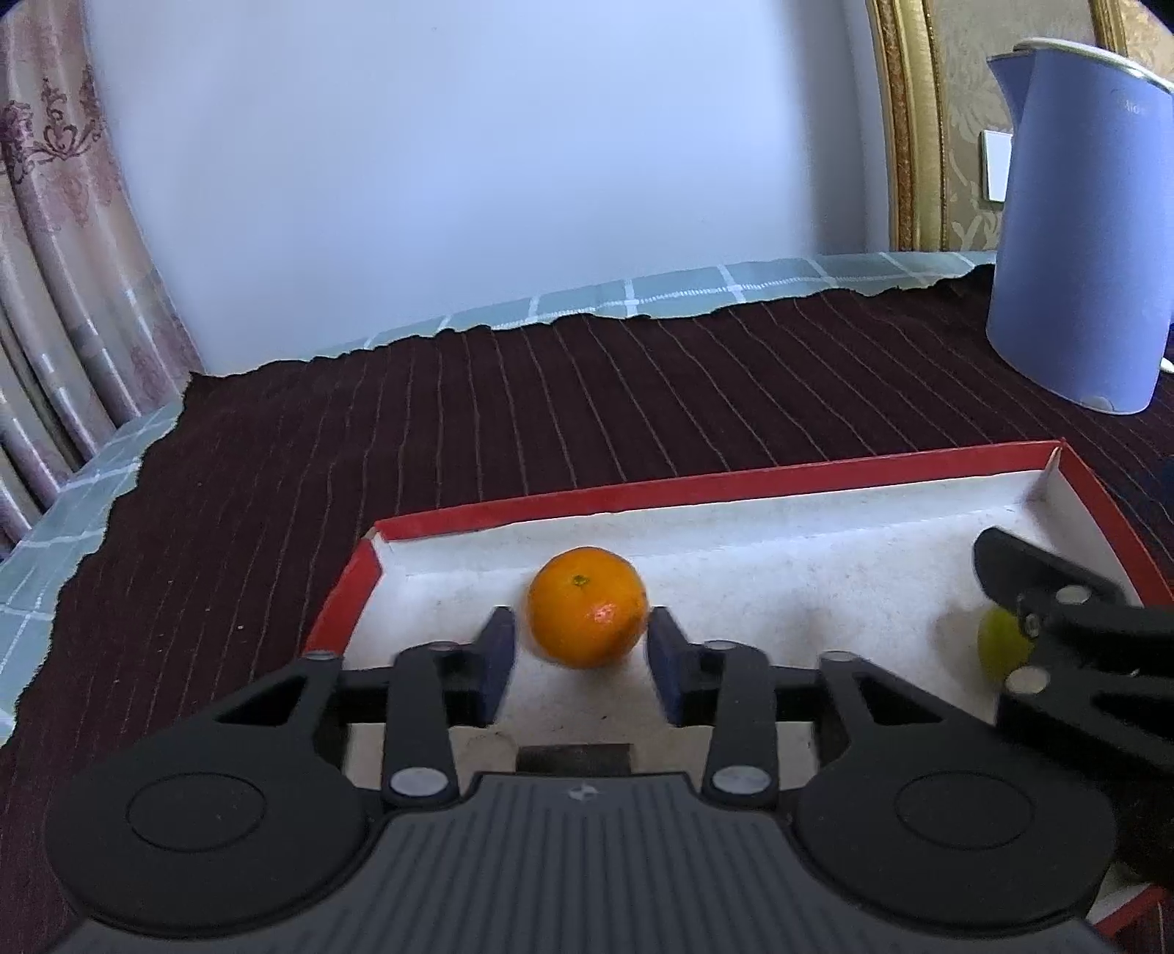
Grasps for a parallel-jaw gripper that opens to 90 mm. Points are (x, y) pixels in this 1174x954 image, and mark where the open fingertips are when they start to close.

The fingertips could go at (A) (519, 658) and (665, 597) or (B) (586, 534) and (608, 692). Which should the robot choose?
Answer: A

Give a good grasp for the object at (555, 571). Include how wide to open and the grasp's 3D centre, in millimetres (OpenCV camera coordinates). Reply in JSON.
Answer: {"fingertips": [[506, 650], [675, 594]], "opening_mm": 64, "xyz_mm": [3, 48, 192]}

